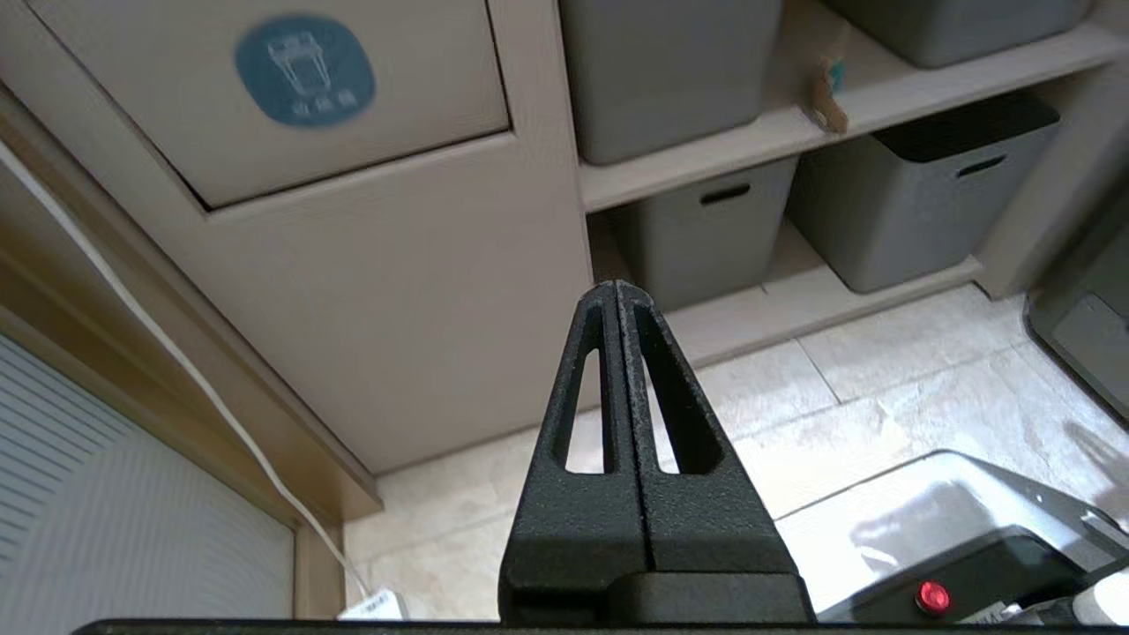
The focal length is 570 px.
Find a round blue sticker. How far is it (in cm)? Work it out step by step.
Pixel: (303, 67)
Edges: (252, 97), (359, 43)
Apparent size = sqrt((359 - 252)**2 + (97 - 43)**2) = 120 px
Real size ~ 10.4 cm
Depth = focal length * real size / apparent size = 570 * 10.4 / 120 = 49.4 cm
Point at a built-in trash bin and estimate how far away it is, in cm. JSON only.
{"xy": [903, 192], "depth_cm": 84.2}
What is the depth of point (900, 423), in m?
0.93
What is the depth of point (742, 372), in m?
1.02
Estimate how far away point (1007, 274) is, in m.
1.00
